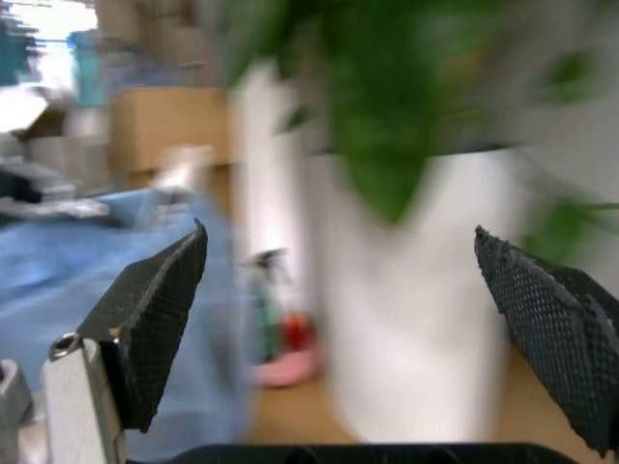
the depth at the point at (406, 64)? A rough figure will do.
Answer:
Approx. 35 cm
the depth at the point at (358, 187)? A rough figure will do.
Answer:
Approx. 41 cm
the depth at the point at (531, 397)? A rough figure will do.
Answer:
Approx. 66 cm
the depth at the point at (411, 98)? A rough figure will do.
Answer:
Approx. 36 cm
